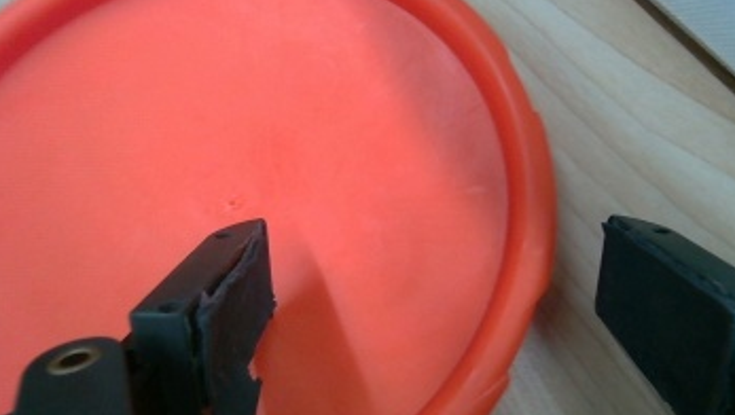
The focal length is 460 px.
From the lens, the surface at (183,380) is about 6.2 cm away.
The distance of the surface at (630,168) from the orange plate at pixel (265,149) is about 9.1 cm.
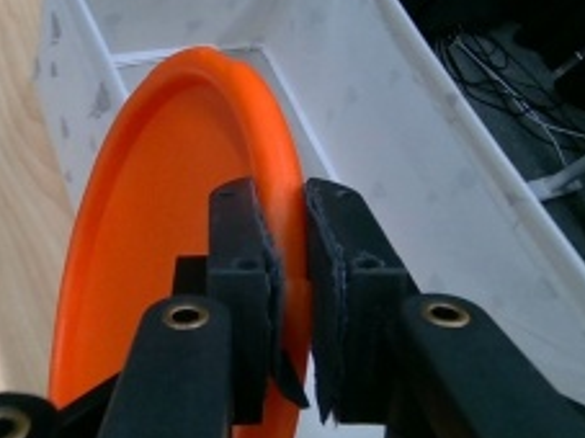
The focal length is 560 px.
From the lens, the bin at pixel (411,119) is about 50.4 cm away.
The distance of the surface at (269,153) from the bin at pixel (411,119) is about 40.2 cm.
